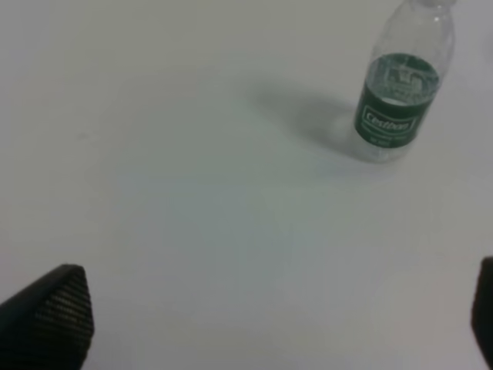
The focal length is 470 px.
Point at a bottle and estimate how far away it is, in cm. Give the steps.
Position in the image: (411, 57)
Edges: (368, 68), (439, 88)
Apparent span = √((439 - 368)² + (88 - 68)²) = 74 px
Actual span ≈ 5.5 cm
Distance from the camera = focal length · actual span / apparent span = 470 · 5.5 / 74 = 34.9 cm
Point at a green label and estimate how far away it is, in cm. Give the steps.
Position in the image: (401, 86)
Edges: (364, 90), (426, 111)
Apparent span = √((426 - 364)² + (111 - 90)²) = 65 px
Actual span ≈ 5.2 cm
Distance from the camera = focal length · actual span / apparent span = 470 · 5.2 / 65 = 37.6 cm
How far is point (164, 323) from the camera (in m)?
0.33
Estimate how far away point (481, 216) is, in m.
0.40
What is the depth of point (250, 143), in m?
0.44
